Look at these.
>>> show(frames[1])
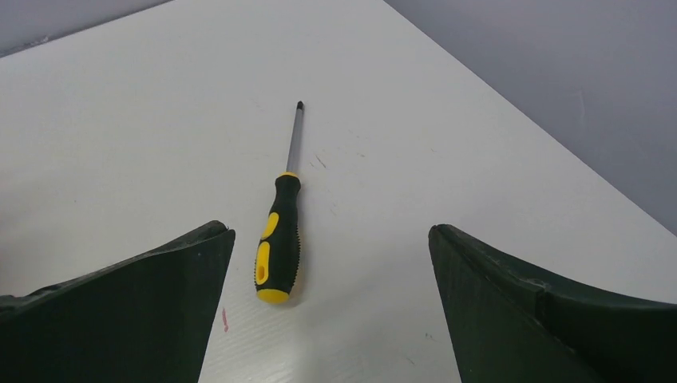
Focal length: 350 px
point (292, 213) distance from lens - 26 cm.
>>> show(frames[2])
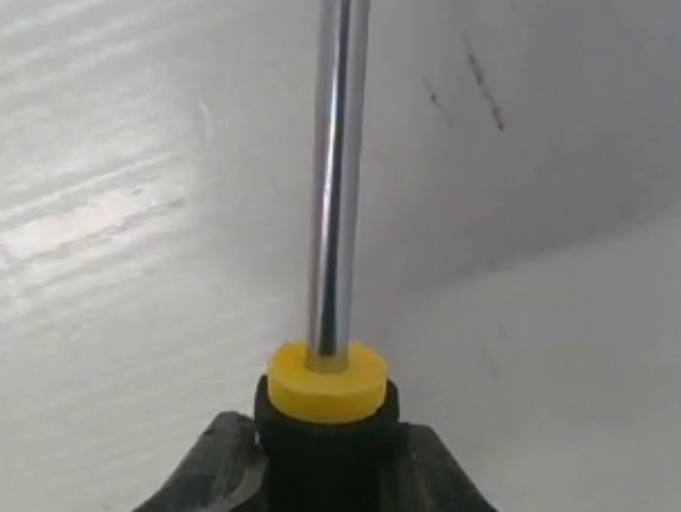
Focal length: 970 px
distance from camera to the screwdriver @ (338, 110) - 15 cm.
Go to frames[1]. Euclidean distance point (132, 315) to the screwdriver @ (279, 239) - 16 cm.
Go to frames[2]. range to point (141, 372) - 18 cm.
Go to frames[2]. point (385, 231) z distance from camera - 17 cm.
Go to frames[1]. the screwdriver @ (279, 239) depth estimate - 23 cm.
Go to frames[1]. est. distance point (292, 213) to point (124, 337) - 18 cm.
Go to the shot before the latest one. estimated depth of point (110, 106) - 38 cm.
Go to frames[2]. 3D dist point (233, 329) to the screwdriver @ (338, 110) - 5 cm.
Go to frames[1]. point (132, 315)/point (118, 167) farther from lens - Point (118, 167).
